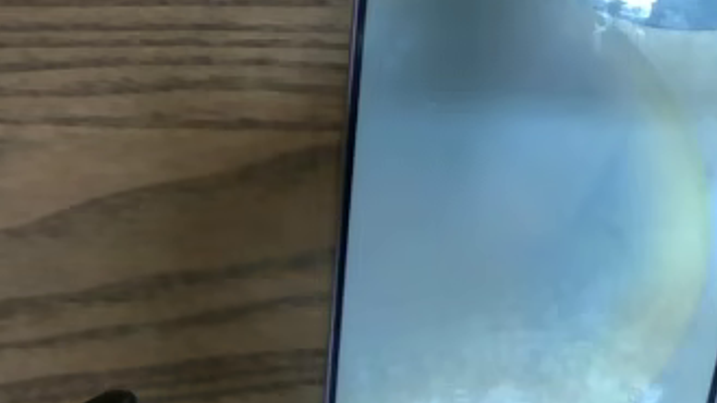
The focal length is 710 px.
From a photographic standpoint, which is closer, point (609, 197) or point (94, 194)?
point (609, 197)

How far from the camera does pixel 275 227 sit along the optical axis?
0.474ft

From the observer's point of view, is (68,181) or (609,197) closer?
(609,197)

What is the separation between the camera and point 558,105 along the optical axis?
11.8 cm

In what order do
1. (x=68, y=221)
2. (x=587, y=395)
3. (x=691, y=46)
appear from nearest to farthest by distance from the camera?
1. (x=691, y=46)
2. (x=587, y=395)
3. (x=68, y=221)

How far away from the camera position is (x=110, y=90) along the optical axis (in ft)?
0.470

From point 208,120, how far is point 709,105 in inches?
3.62

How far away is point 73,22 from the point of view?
0.141 m

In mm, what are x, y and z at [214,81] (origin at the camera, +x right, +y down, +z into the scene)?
(-26, -22, 139)

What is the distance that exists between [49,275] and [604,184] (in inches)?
4.42

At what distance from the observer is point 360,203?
0.430 feet

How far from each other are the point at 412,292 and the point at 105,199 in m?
0.064

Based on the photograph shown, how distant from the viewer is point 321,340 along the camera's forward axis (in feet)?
0.489

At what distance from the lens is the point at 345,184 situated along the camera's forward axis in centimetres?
13.1

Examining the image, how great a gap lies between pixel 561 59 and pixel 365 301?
0.189ft

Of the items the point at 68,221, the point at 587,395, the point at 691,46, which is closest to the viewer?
the point at 691,46

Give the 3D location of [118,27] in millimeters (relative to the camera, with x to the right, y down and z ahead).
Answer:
(-43, -32, 140)

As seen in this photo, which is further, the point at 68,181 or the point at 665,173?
the point at 68,181

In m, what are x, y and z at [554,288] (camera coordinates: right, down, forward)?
(0.036, 0.016, 0.128)

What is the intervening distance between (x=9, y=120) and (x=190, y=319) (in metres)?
0.051

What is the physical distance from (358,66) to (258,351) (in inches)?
2.53

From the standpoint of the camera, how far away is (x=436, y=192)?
127mm

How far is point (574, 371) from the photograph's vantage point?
0.431 feet
